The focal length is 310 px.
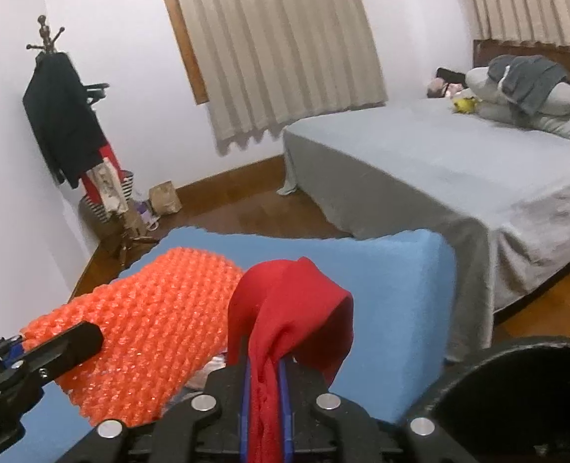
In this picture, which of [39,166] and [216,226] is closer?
[39,166]

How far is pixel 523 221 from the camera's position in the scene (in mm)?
611

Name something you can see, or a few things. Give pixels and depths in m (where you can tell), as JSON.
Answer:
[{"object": "red cloth", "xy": [289, 319], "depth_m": 0.100}, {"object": "black bin", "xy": [562, 404]}]

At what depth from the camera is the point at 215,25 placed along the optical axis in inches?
77.31

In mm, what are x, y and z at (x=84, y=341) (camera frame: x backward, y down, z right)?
(-114, 50, -93)

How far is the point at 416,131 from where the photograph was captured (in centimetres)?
130.5

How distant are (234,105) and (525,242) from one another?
220.6cm

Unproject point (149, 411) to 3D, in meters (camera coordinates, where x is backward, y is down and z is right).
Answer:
(-0.131, 0.094, -0.071)

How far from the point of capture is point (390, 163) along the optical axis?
100.0 cm

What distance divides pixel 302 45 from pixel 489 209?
87.62 inches

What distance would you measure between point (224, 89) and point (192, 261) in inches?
93.00

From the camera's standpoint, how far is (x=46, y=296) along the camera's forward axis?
1.074 meters

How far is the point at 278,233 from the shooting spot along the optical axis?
68.26 inches

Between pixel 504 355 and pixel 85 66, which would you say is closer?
pixel 504 355

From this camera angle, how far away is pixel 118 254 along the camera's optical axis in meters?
1.892

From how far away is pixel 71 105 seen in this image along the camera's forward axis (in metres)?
1.151

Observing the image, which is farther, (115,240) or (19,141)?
(115,240)

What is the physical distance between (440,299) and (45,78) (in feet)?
6.083
